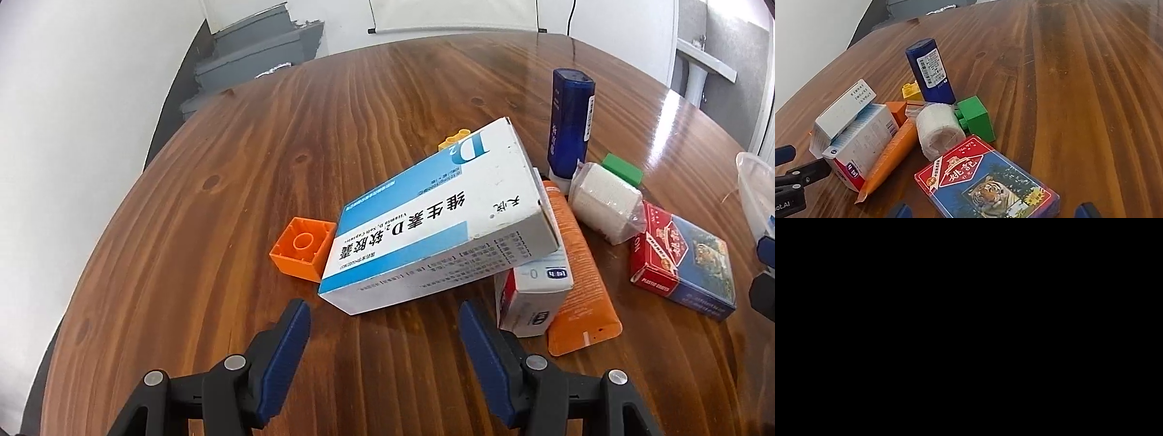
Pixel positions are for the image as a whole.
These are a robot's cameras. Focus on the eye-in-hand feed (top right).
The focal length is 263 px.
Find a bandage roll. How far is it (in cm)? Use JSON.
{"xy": [938, 132], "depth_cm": 20.3}
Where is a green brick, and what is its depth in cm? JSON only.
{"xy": [977, 117], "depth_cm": 21.3}
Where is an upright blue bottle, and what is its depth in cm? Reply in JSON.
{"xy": [930, 72], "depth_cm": 22.2}
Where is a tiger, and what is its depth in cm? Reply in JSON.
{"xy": [990, 198], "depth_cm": 16.0}
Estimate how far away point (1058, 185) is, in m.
0.182
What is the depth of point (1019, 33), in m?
0.439
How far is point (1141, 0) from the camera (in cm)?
51.3
